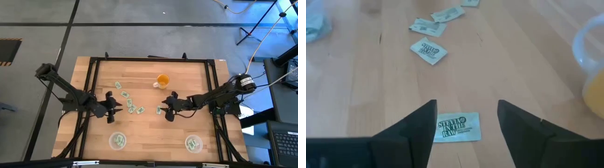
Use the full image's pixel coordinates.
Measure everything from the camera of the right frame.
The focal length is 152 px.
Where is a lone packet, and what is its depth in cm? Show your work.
Pixel: (458, 127)
Opposite edges: (456, 112), (457, 141)
Size in the image = sqrt((457 - 456)^2 + (141 - 112)^2) = 29 px
Actual size ≈ 3.3 cm
Depth = focal length * actual size / size in the image = 152 * 3.3 / 29 = 17.3 cm
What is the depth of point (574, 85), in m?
0.193
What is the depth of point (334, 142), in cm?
3.6
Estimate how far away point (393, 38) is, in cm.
26.5
